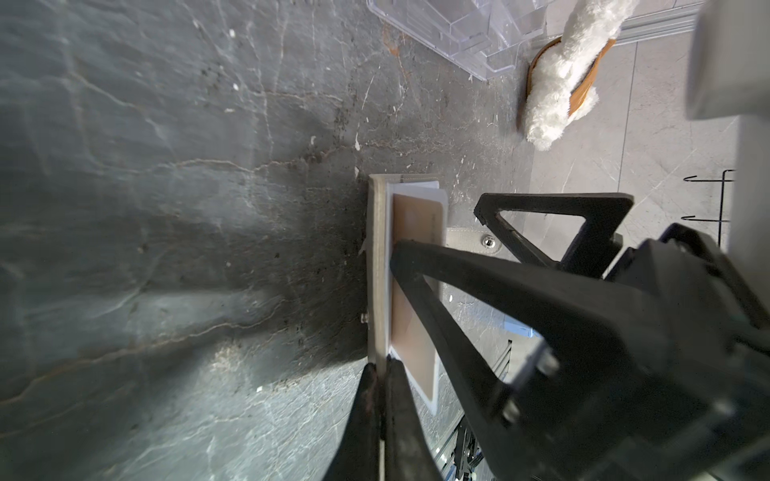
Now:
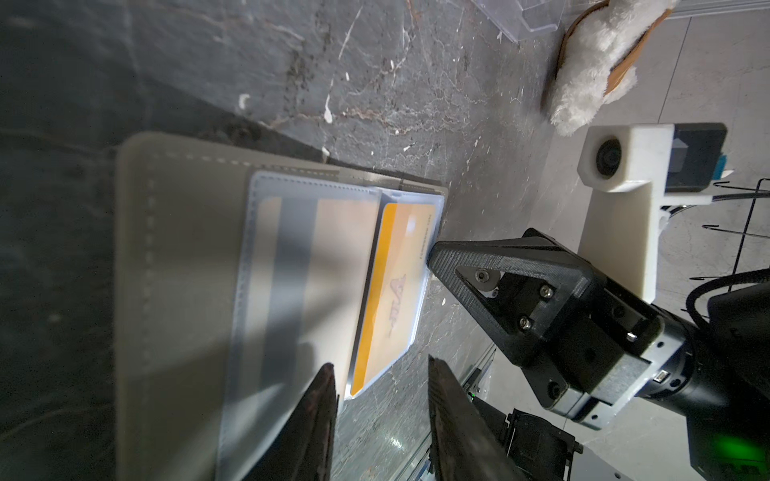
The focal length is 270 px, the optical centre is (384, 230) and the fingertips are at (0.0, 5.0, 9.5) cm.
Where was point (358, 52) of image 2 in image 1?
[373, 104]
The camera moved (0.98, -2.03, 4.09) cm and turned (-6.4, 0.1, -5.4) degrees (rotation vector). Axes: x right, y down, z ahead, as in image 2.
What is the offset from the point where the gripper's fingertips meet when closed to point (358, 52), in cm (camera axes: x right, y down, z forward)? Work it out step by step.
In image 1: (373, 104)
Lens distortion: small
With the camera's turn undone = (373, 104) rotated by (6.4, -0.1, 5.4) degrees = (386, 65)
Shift in x = 386 - 358 = 28 px
Pixels from centre = 386 - 384 = 2 px
Depth = (focal length × move right - pixels from centre × move ahead) / shift = (270 × 0.98 - 2 × 4.09) / 28 = (264.6 - 8.18) / 28 = 256.42 / 28 = 9.2 cm
Right of the camera ≈ -0.9 cm
Down from the camera ≈ -5.7 cm
From the fingertips = (right, down, depth) - fingertips = (-0.9, -5.7, 9.2) - (0.0, 5.0, 9.5) = (-0.9, -10.7, -0.3) cm
Is that point where the fingertips would close? no
